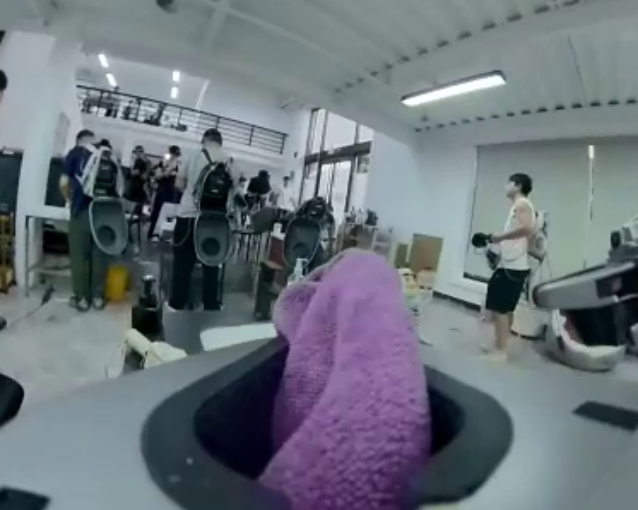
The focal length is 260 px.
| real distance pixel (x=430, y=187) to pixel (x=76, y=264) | 4.91m |
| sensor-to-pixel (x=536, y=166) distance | 2.92m |
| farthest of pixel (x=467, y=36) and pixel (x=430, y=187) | Pixel (x=430, y=187) |
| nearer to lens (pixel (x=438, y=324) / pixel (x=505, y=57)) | Pixel (x=505, y=57) |
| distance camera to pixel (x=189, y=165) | 2.07m |
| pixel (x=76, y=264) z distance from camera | 1.67m |
